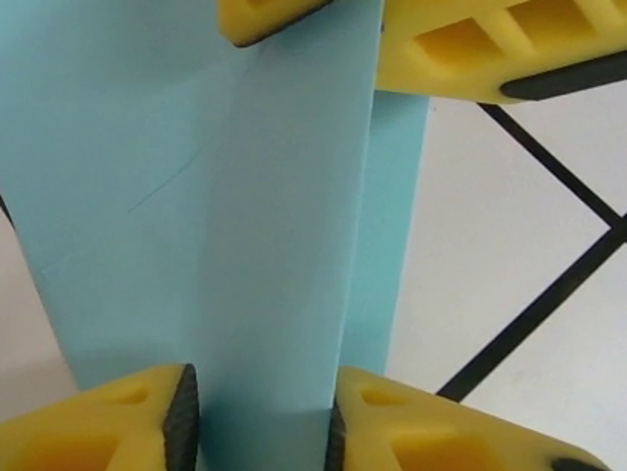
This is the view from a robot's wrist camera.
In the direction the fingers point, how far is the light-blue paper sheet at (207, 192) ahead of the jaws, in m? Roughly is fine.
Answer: 0.04 m
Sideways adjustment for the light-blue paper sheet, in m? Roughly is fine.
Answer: left 0.01 m
